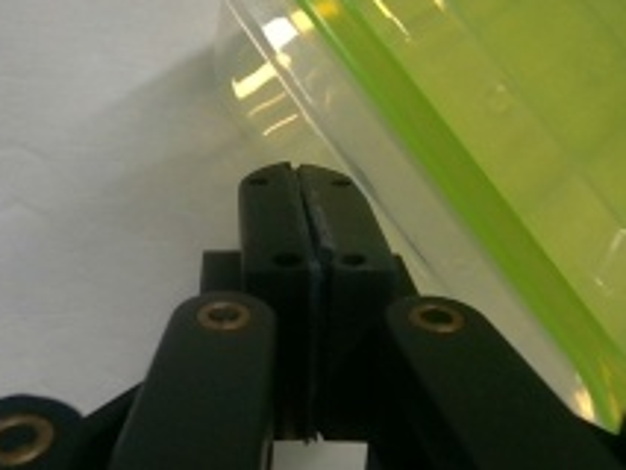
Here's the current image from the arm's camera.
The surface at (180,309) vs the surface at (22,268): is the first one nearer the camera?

Yep

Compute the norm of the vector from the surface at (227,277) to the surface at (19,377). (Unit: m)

0.039 meters

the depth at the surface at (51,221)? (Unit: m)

0.104 meters

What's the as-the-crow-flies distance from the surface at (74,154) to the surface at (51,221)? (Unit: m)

0.013 meters

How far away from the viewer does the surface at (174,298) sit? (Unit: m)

0.109 meters

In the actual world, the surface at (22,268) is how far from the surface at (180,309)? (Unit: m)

0.040 meters

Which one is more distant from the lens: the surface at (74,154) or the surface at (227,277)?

The surface at (74,154)

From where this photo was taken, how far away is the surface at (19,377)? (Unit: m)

0.095 meters

